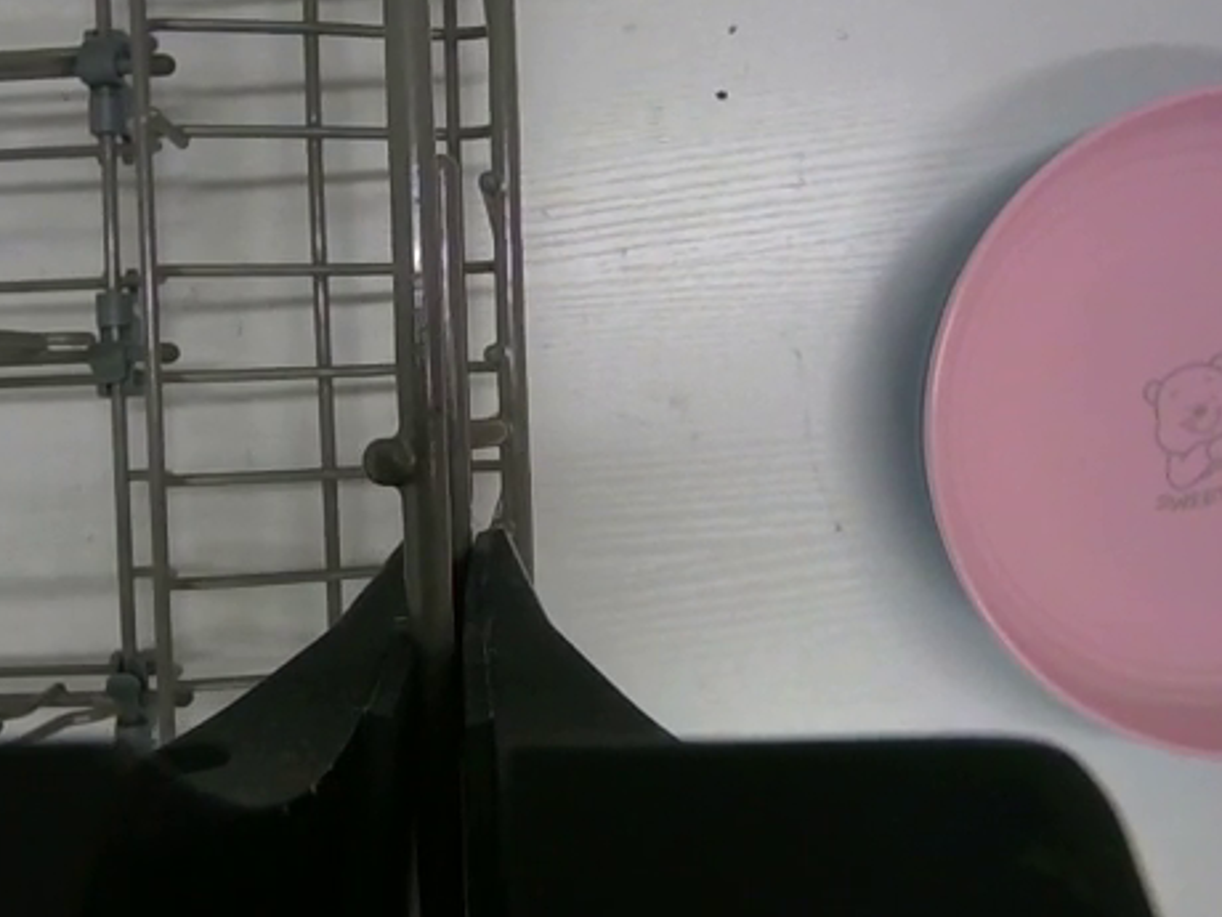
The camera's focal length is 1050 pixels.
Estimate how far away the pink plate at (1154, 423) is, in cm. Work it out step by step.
True size ≈ 17.9 cm
Edges: (1131, 112), (1131, 732)
Apparent size = 732 − 112 = 620 px
Distance = focal length × true size ÷ apparent size = 1050 × 17.9 ÷ 620 = 30.3 cm
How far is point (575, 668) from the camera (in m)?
0.094
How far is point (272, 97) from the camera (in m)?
0.329
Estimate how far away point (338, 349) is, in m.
0.333
